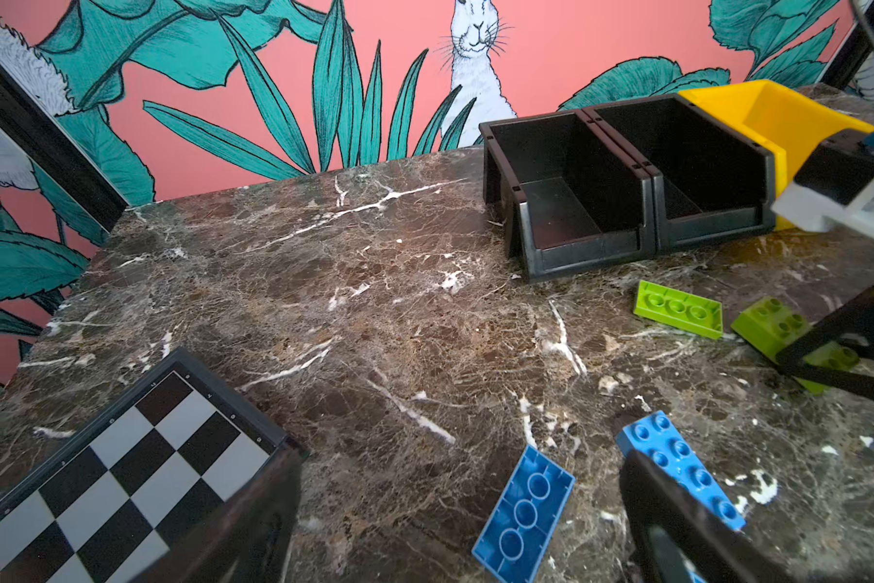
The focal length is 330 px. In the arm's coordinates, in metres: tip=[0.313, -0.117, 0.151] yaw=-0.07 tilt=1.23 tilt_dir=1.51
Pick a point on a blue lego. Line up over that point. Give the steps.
Blue lego: at (516, 535)
Going straight down, the gripper lands at: (465, 547)
Gap right in the picture ≈ 0.029 m
Gap up in the picture ≈ 0.002 m
Picture right, in the arm's axes = (cos(yaw), sin(yaw)) = (cos(-0.07), sin(-0.07)) = (0.998, -0.070)
Picture up, in the arm's axes = (-sin(yaw), cos(yaw)) = (0.070, 0.998)
Move = gap right * picture right + gap up * picture up = 0.029 * (0.998, -0.070) + 0.002 * (0.070, 0.998) = (0.029, 0.000) m
Target = tip + move = (0.313, -0.117) + (0.029, 0.000) = (0.342, -0.117) m
Distance to move = sqrt(0.029^2 + 0.000^2) = 0.029 m
Lined up before the move (within 0.02 m)? 0.029 >= 0.02, so no
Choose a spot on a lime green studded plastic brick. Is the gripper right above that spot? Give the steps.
Lime green studded plastic brick: at (684, 310)
Going straight down, the gripper lands at: (465, 547)
Gap right in the picture ≈ 0.191 m
Gap up in the picture ≈ 0.143 m
Picture right, in the arm's axes = (cos(yaw), sin(yaw)) = (cos(-0.07), sin(-0.07)) = (0.998, -0.070)
Picture up, in the arm's axes = (-sin(yaw), cos(yaw)) = (0.070, 0.998)
Move = gap right * picture right + gap up * picture up = 0.191 * (0.998, -0.070) + 0.143 * (0.070, 0.998) = (0.201, 0.129) m
Target = tip + move = (0.313, -0.117) + (0.201, 0.129) = (0.514, 0.012) m
Distance to move = sqrt(0.201^2 + 0.129^2) = 0.239 m
Lined up (within 0.02 m)? 0.239 >= 0.02, so no
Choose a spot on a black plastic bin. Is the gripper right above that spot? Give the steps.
Black plastic bin: at (571, 189)
Going straight down, the gripper lands at: (465, 547)
Gap right in the picture ≈ 0.143 m
Gap up in the picture ≈ 0.326 m
Picture right, in the arm's axes = (cos(yaw), sin(yaw)) = (cos(-0.07), sin(-0.07)) = (0.998, -0.070)
Picture up, in the arm's axes = (-sin(yaw), cos(yaw)) = (0.070, 0.998)
Move = gap right * picture right + gap up * picture up = 0.143 * (0.998, -0.070) + 0.326 * (0.070, 0.998) = (0.166, 0.315) m
Target = tip + move = (0.313, -0.117) + (0.166, 0.315) = (0.479, 0.198) m
Distance to move = sqrt(0.166^2 + 0.315^2) = 0.356 m
Lined up (within 0.02 m)? 0.356 >= 0.02, so no
